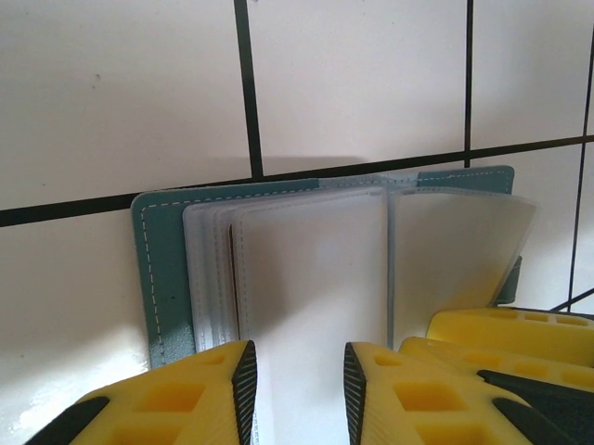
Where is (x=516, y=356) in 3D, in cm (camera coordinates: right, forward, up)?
(6.7, 10.9, -4.0)

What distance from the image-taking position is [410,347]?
123mm

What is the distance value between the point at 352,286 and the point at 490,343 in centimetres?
7.2

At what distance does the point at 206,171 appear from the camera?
108mm

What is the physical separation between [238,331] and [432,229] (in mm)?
84

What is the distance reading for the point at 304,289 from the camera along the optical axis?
10.9 cm

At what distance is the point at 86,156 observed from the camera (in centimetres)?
9.3

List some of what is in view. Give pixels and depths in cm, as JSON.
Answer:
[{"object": "card holder", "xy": [148, 260], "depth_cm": 10.0}]

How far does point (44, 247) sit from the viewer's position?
9.1 centimetres

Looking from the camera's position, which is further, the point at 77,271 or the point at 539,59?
the point at 539,59

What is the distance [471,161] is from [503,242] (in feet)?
0.140

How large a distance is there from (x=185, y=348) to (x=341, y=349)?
50mm

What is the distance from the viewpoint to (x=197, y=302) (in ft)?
0.341

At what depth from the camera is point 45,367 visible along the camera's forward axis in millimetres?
96

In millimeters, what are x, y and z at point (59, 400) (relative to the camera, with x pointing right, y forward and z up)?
(-64, 99, -48)

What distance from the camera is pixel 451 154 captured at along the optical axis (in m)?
0.155

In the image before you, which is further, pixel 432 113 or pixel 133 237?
pixel 432 113

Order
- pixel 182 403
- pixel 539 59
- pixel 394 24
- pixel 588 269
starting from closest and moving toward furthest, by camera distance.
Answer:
1. pixel 182 403
2. pixel 394 24
3. pixel 539 59
4. pixel 588 269
